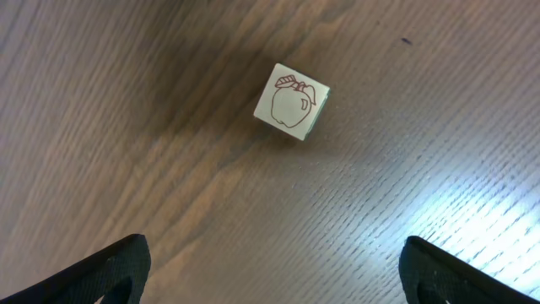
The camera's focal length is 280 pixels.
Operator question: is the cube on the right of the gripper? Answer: yes
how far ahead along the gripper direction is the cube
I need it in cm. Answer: around 6.6 cm
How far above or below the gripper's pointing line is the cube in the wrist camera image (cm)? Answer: up 3.7 cm
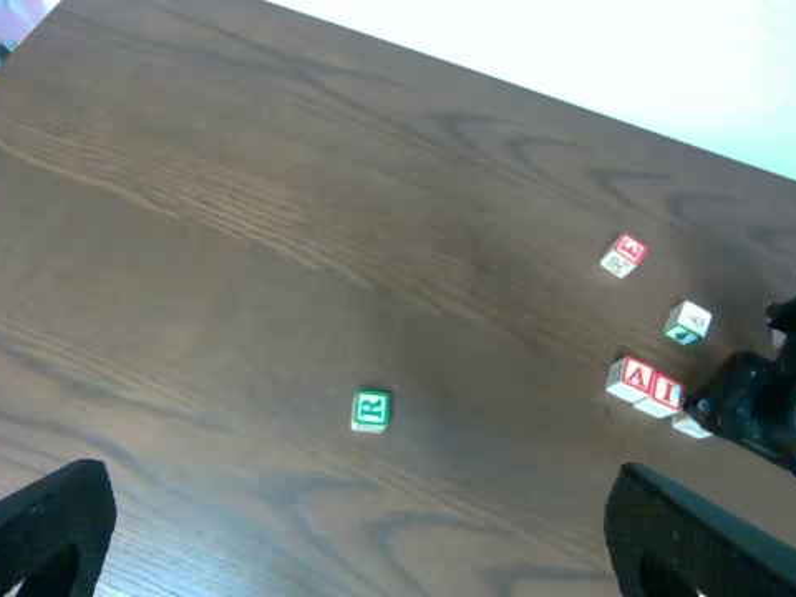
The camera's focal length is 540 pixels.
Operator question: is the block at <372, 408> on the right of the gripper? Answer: yes
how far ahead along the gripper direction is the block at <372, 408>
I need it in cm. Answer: around 31.2 cm
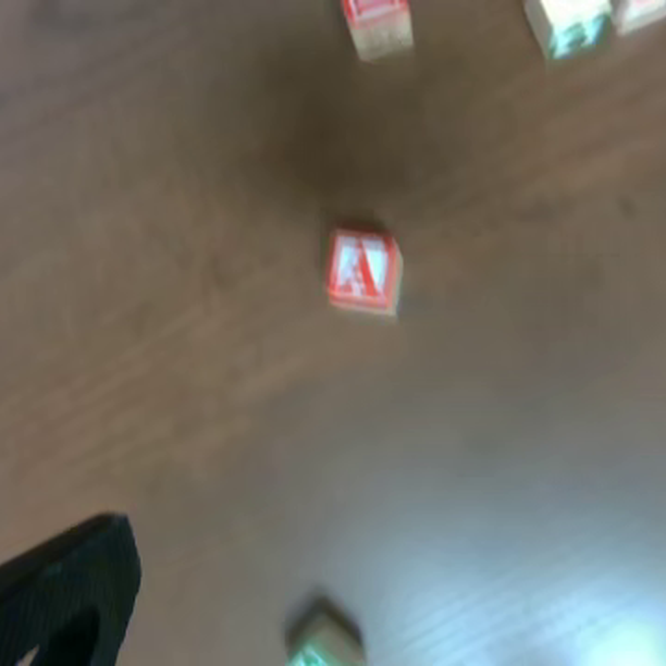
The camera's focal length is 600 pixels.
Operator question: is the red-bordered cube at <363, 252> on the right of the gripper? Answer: no
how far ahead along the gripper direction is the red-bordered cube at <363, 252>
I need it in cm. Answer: around 19.7 cm
